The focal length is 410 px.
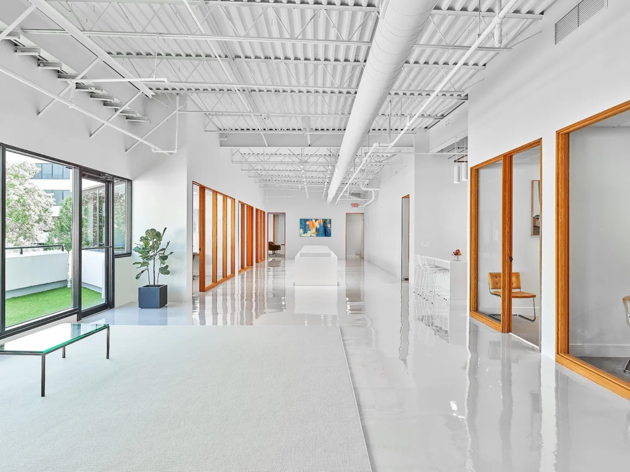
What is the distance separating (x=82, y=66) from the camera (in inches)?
247

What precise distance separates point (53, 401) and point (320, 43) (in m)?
4.79

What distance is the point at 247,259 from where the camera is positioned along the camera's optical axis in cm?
1734

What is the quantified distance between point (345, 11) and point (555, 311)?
171 inches

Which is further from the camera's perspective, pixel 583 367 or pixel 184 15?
pixel 184 15

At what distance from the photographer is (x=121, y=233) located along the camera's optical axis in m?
8.18

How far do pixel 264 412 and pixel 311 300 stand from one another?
5444 millimetres

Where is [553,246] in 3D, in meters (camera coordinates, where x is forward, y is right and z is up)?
(4.82, 2.77, -0.13)

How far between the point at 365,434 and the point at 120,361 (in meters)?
2.97

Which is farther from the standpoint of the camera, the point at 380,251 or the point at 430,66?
the point at 380,251

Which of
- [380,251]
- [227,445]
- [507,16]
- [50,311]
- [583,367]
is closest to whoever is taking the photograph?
[227,445]

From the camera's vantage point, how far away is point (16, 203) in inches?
213

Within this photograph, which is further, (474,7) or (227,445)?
(474,7)

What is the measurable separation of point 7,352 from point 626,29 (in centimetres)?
618

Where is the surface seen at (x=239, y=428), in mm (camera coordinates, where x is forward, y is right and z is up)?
(2973, -545, -1378)

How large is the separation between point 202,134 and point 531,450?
8.95 metres

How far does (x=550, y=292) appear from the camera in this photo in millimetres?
4859

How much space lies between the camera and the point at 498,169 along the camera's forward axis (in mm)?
6516

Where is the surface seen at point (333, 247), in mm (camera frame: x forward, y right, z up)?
(23438, 1060, -678)

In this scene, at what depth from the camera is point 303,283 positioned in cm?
1109

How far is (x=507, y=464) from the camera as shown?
2568mm

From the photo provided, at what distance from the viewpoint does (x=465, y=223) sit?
11.3m

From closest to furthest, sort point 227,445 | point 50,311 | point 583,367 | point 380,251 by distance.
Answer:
1. point 227,445
2. point 583,367
3. point 50,311
4. point 380,251
